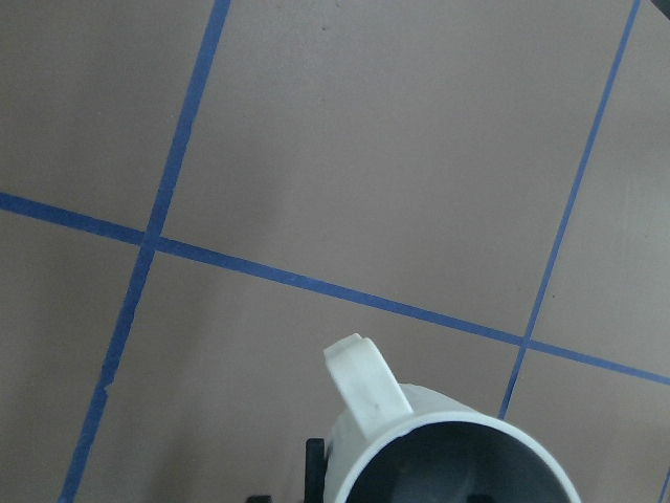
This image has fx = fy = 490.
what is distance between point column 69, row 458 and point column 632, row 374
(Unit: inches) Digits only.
25.0

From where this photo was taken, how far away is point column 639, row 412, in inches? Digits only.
25.3

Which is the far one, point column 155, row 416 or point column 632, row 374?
point column 632, row 374

